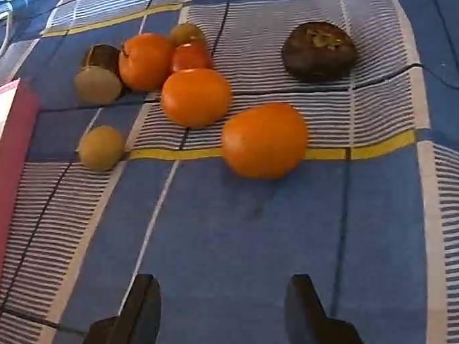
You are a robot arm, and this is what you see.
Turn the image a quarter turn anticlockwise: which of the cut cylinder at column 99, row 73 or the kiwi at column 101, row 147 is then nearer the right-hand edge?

The kiwi

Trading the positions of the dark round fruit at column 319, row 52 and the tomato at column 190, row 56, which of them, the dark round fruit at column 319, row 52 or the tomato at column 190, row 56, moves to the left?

The dark round fruit

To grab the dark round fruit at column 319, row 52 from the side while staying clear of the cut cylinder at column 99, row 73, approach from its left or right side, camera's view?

Right

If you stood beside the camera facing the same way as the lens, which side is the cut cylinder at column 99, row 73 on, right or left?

Left

